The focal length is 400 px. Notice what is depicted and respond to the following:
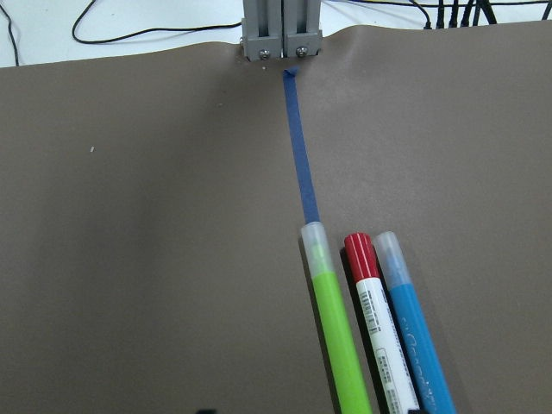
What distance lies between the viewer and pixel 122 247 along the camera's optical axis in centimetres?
26.9

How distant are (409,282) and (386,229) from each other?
0.044 metres

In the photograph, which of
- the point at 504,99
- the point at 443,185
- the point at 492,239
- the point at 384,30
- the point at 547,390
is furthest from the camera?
the point at 384,30

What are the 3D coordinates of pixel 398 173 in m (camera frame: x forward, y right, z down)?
(0.295, 0.091, -0.024)

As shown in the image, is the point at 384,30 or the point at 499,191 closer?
the point at 499,191

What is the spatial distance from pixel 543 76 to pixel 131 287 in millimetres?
377

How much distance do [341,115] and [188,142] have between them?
0.412ft

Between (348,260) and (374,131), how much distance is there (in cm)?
11.6

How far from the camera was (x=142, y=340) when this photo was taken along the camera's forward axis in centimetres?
23.7

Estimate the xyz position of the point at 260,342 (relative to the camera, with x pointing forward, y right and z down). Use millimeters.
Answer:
(235, -9, 81)

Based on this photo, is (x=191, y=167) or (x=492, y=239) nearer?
(x=492, y=239)

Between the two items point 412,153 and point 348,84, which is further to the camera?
point 348,84

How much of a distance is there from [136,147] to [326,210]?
0.157m

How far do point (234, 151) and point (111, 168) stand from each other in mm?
94

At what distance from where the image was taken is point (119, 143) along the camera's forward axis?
1.036 feet

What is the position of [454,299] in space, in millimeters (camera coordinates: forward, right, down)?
(245, 110, 58)

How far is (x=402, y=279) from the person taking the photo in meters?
0.240

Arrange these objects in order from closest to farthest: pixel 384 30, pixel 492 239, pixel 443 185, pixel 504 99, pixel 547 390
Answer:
pixel 547 390
pixel 492 239
pixel 443 185
pixel 504 99
pixel 384 30

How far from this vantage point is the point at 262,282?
254 mm

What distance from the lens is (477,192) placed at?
0.936ft

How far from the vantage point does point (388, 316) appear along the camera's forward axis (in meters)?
0.227

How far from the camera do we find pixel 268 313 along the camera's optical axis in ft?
0.799

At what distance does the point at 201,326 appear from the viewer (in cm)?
24.0
